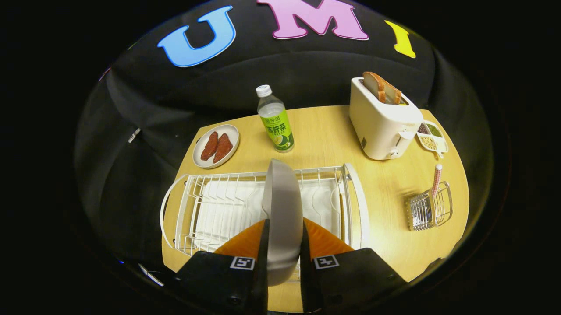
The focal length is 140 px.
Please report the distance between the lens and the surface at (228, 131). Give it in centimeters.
50.3 cm
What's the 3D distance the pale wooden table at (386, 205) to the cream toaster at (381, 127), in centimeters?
20.2 cm
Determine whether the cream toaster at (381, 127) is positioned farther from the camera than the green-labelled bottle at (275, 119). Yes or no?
no
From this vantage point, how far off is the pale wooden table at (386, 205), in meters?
0.258 m
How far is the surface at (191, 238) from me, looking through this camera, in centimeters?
29.6 cm
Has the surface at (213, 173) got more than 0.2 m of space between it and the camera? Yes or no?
yes
